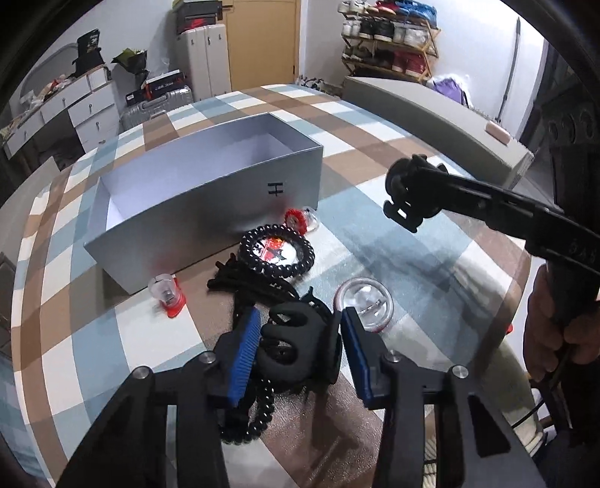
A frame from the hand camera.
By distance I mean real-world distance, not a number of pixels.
the point at (454, 180) to the point at (426, 189) dist = 16 mm
nearest to cam (the point at (119, 173)|the point at (382, 406)) = The point at (382, 406)
estimated depth of the point at (361, 239) = 188 mm
